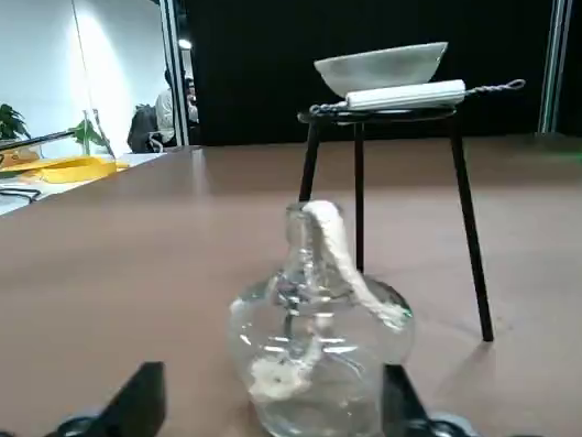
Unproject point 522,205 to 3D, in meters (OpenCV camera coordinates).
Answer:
(0.280, -0.016, 0.512)

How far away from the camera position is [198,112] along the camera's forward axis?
138.2 cm

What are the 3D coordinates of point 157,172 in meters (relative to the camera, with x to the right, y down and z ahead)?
(-0.283, -0.098, 0.916)

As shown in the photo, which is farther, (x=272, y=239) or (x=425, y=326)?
(x=272, y=239)

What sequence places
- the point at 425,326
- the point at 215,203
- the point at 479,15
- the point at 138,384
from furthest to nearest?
the point at 479,15 → the point at 215,203 → the point at 425,326 → the point at 138,384

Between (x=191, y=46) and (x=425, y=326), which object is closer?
(x=425, y=326)

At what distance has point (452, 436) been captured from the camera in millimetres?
93

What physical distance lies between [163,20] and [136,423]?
138.3 centimetres

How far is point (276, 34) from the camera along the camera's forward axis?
1.303 meters

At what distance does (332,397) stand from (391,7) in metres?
1.327

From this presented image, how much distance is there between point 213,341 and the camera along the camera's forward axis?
0.811 ft

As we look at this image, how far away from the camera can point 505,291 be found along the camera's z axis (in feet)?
0.956

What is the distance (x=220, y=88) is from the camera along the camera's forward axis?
135.8 centimetres

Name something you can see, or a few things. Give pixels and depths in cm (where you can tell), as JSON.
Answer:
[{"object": "black wire tripod", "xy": [360, 185]}, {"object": "clear glass alcohol lamp", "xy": [316, 372]}, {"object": "white clay triangle", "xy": [406, 97], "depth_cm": 19.5}, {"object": "white crucible", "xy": [381, 66], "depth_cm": 19.4}]

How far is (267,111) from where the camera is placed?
136.6 cm

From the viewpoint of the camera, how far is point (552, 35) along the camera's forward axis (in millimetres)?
1248

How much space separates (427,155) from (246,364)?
0.890 m

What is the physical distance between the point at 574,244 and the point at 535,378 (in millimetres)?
227
